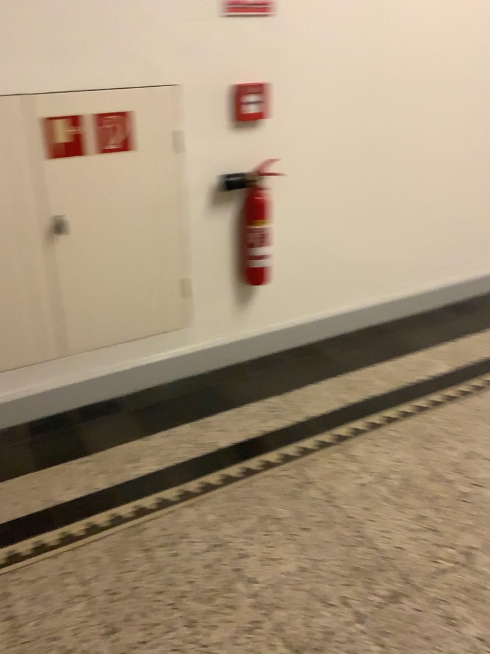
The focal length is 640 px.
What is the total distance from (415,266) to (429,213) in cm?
26

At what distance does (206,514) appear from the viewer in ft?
6.70

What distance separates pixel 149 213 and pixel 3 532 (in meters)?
1.20

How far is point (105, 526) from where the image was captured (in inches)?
78.2

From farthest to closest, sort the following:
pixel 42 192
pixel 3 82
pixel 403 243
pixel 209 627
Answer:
pixel 403 243 > pixel 42 192 > pixel 3 82 > pixel 209 627

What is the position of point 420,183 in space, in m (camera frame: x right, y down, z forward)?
(0.80, -0.65, 2.89)

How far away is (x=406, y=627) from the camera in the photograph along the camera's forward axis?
66.1 inches

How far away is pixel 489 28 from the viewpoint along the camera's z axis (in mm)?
2702

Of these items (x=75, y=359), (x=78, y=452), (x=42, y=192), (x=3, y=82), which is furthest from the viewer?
(x=75, y=359)

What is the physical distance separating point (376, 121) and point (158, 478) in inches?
66.4

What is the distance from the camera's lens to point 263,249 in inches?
105

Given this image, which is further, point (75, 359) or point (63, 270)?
point (75, 359)

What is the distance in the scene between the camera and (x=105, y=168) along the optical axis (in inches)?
88.5

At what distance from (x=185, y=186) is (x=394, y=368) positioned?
4.05 ft

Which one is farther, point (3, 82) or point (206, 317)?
point (206, 317)

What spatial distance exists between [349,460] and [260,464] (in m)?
0.32

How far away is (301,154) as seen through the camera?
2.57 m

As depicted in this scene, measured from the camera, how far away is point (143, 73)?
217 centimetres

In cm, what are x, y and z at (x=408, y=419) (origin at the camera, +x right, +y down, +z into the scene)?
(64, 36, 251)

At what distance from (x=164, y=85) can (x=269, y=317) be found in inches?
43.0

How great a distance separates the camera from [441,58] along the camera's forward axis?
8.72ft

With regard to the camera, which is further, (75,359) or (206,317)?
(206,317)

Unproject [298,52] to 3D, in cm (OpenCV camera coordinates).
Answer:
(20, -104, 238)
